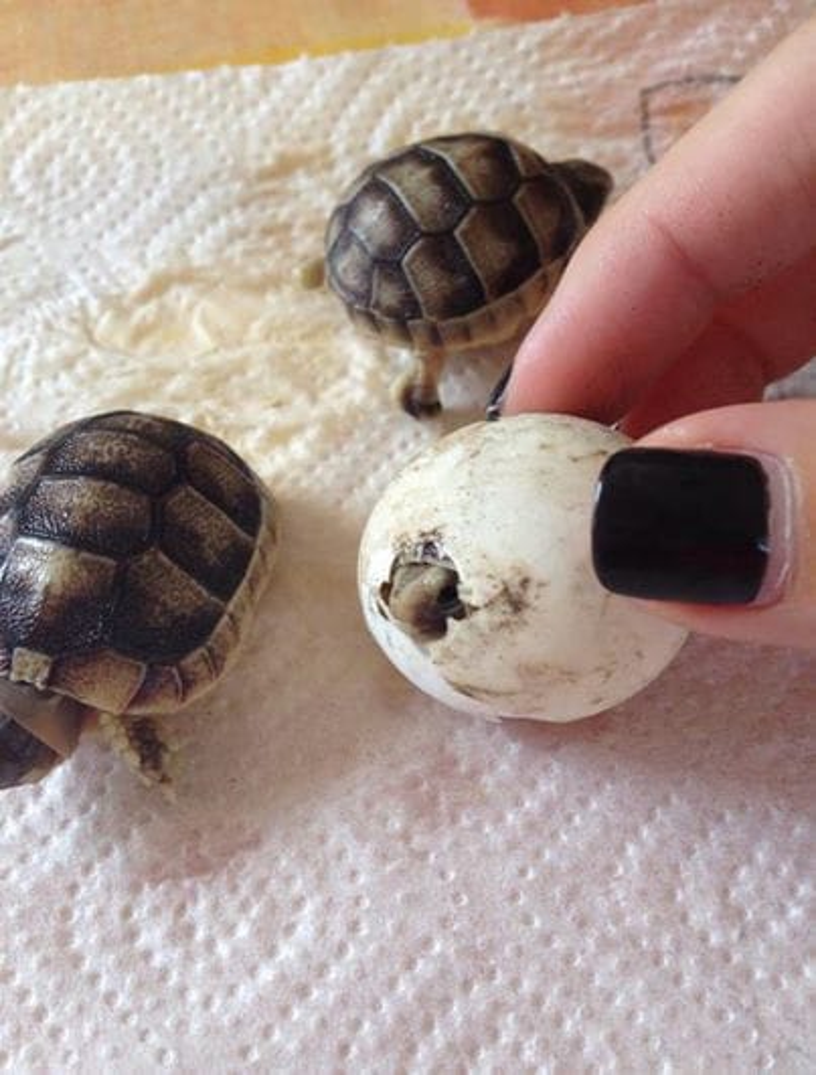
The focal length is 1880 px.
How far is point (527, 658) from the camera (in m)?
0.17
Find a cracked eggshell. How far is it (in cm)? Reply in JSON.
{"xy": [513, 573], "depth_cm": 16.7}
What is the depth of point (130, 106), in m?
0.25
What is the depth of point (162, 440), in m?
0.21
